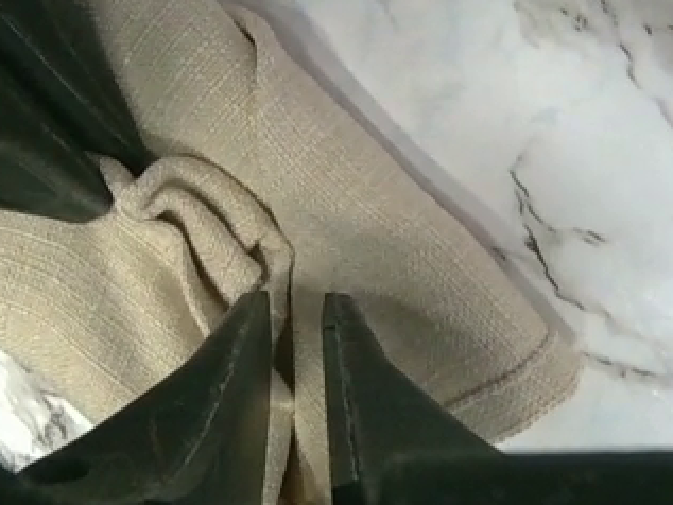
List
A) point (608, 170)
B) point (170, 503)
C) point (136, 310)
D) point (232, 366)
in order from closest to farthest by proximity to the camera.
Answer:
1. point (170, 503)
2. point (232, 366)
3. point (608, 170)
4. point (136, 310)

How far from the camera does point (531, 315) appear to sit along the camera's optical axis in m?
0.146

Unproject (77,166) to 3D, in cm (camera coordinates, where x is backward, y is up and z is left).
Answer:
(-13.8, 1.4, 4.3)

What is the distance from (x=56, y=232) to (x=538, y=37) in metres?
0.098

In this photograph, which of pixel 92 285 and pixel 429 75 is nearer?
pixel 429 75

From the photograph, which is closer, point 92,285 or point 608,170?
point 608,170

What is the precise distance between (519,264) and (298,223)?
0.040m

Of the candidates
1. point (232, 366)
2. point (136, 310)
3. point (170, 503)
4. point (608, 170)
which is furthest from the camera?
point (136, 310)

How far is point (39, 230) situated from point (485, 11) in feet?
0.311

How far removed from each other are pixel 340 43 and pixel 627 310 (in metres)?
0.068

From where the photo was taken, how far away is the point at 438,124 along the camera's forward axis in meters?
0.141

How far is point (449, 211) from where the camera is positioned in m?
0.148

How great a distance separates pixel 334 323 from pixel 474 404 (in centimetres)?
3.5

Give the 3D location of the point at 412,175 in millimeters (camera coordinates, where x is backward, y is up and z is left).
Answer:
(-147, 14, -14)

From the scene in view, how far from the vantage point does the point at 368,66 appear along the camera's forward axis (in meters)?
0.140

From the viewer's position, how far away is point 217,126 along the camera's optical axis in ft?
0.473

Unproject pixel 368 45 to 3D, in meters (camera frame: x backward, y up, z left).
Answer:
(-0.139, 0.035, -0.005)

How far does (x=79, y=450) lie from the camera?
0.272 feet

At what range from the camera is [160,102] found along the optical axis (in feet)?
0.476

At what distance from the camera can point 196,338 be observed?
16.4 cm

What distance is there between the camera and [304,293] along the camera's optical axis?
0.154 m

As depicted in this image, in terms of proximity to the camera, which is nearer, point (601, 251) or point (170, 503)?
point (170, 503)
